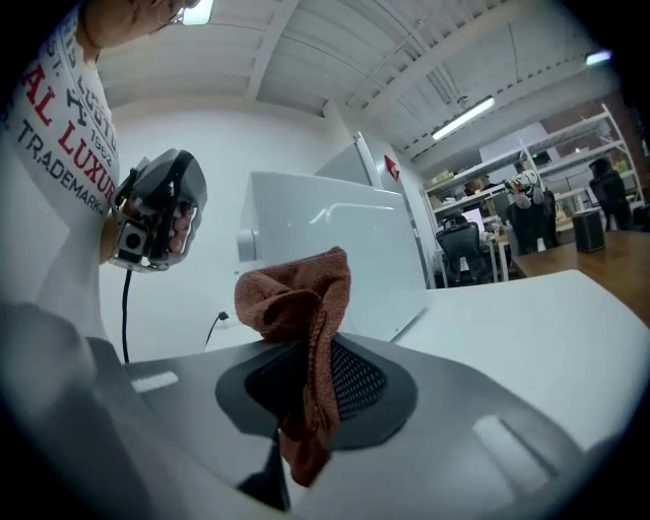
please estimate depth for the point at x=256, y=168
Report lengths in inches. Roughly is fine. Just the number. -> 41
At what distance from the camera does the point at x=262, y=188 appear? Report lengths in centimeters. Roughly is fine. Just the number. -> 14
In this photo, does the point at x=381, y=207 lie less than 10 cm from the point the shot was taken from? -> no
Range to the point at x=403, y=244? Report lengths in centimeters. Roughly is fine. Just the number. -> 26
